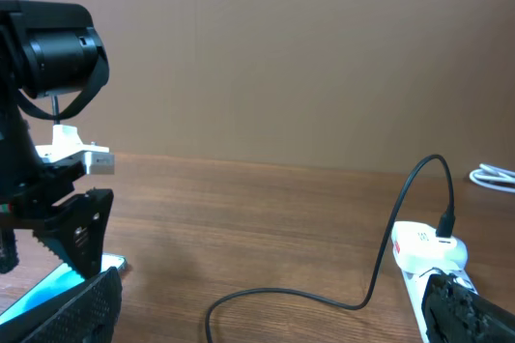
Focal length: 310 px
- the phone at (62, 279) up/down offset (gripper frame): 17.0 cm down
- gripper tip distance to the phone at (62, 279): 33.6 cm
